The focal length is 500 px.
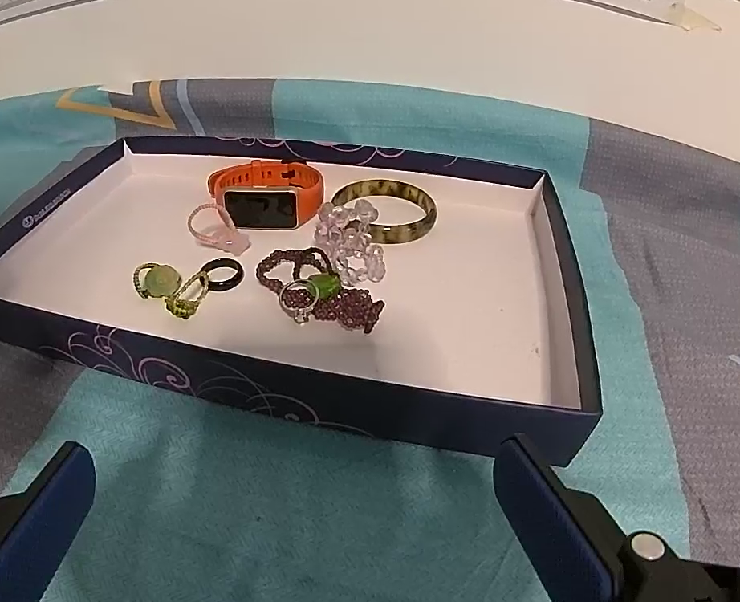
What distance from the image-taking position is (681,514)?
0.146 meters

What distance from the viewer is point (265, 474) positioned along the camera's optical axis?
0.158m

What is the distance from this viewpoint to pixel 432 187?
30.3 cm

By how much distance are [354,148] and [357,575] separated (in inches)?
9.60

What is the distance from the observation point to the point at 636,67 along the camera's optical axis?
315 mm

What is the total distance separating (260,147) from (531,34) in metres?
0.224

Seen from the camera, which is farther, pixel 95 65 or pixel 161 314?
pixel 95 65

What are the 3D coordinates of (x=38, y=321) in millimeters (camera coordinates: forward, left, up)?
(173, 138, -8)

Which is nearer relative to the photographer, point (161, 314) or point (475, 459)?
point (475, 459)

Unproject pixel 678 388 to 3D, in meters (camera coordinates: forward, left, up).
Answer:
(0.194, -0.145, -0.039)

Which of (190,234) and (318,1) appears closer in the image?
(190,234)

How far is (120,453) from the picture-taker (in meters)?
0.158

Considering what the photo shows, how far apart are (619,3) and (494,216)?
0.208 m

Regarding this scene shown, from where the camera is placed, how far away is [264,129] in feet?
1.278

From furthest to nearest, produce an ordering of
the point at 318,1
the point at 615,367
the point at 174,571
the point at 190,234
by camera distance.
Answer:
1. the point at 318,1
2. the point at 190,234
3. the point at 615,367
4. the point at 174,571

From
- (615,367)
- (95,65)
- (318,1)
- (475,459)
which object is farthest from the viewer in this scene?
(95,65)

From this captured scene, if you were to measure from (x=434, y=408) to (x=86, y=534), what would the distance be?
124 mm

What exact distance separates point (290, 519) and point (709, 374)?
20.4 centimetres

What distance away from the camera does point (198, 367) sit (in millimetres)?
166

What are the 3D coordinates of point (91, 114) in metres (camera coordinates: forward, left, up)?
(0.404, 0.268, 0.188)

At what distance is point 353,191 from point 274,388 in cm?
16.9

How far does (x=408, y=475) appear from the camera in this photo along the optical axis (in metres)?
0.162

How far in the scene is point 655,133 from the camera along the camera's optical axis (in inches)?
13.44
